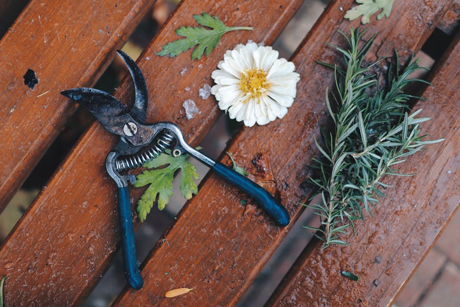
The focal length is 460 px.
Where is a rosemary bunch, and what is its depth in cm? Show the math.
Pixel: (362, 139)
Edge pixels: (334, 243), (374, 35)
Size in pixels = sqrt((374 - 334)^2 + (243 - 35)^2) = 212 px
Physical size: about 15.9 cm
Depth = focal length * physical size / size in pixels = 460 * 15.9 / 212 = 34.5 cm
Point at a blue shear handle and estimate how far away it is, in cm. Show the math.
Pixel: (128, 239)
Edge pixels: (122, 187), (134, 288)
Size in pixels = sqrt((134 - 122)^2 + (288 - 187)^2) = 102 px
Physical size: about 7.8 cm
Depth = focal length * physical size / size in pixels = 460 * 7.8 / 102 = 35.2 cm
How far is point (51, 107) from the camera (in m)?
0.370
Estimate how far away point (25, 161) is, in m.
0.372
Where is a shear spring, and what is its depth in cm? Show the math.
Pixel: (145, 154)
Edge pixels: (117, 170), (173, 137)
Size in pixels = sqrt((173 - 117)^2 + (170 - 137)^2) = 65 px
Physical size: about 5.0 cm
Depth = focal length * physical size / size in pixels = 460 * 5.0 / 65 = 35.4 cm
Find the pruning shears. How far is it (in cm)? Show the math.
Pixel: (147, 150)
Edge pixels: (78, 87), (286, 224)
Size in pixels = sqrt((286 - 78)^2 + (224 - 87)^2) = 249 px
Physical size: about 19.0 cm
Depth = focal length * physical size / size in pixels = 460 * 19.0 / 249 = 35.1 cm
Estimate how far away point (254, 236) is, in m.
0.371
